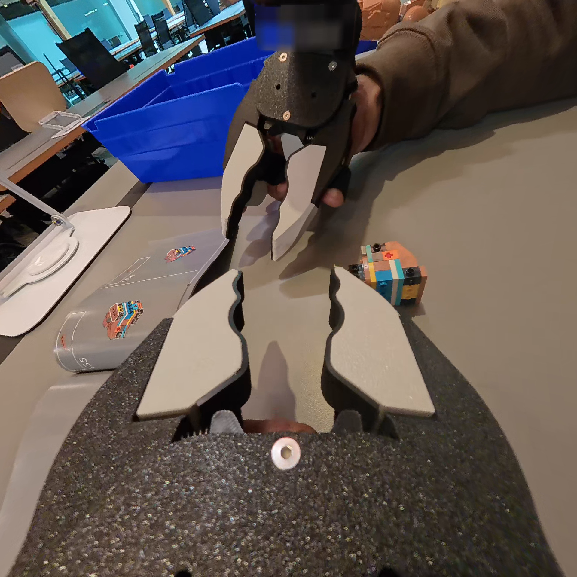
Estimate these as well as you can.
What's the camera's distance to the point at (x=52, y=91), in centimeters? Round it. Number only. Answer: 141
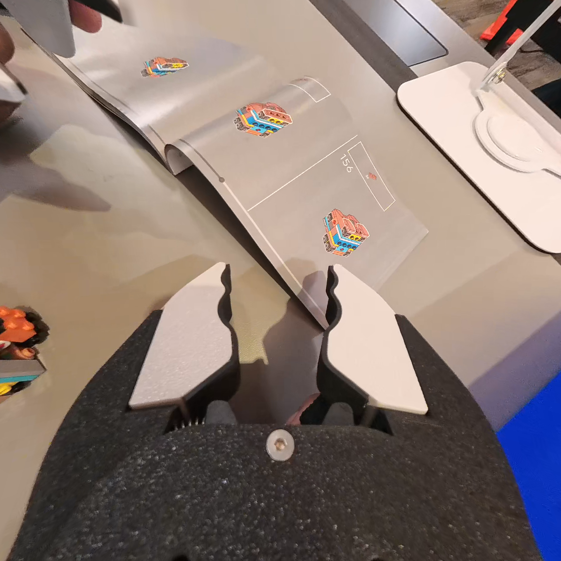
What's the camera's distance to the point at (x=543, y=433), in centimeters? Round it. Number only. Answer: 13
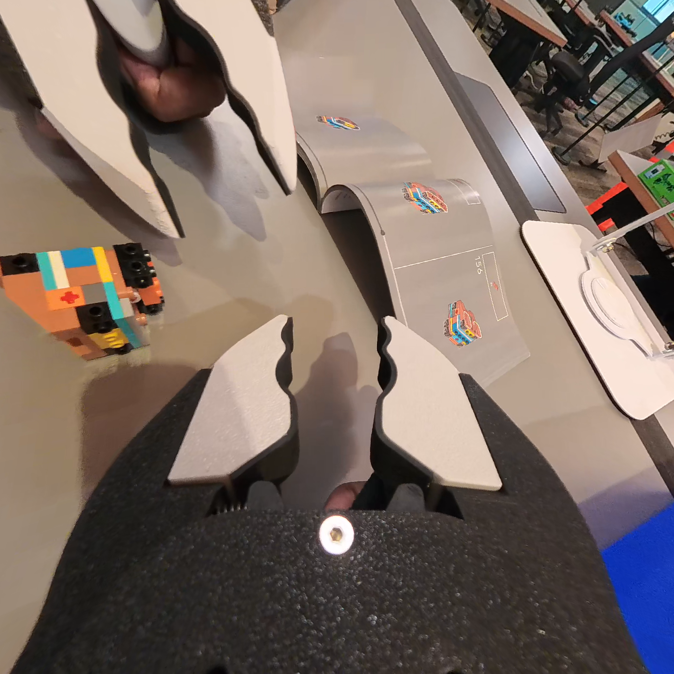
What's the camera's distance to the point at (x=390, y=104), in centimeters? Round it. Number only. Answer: 31
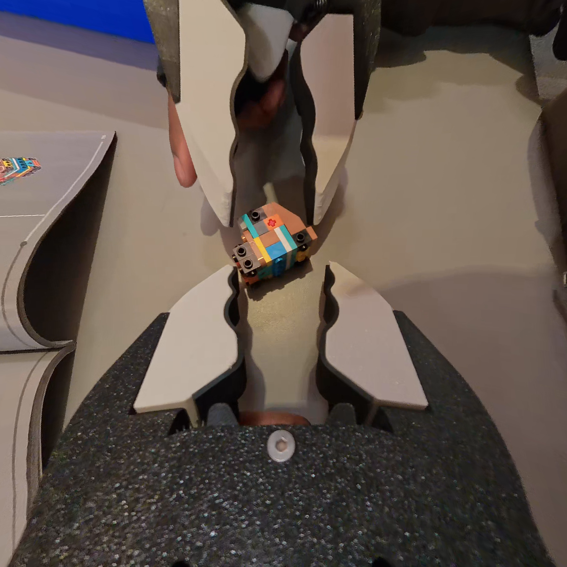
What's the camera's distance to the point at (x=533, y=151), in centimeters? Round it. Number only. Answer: 19
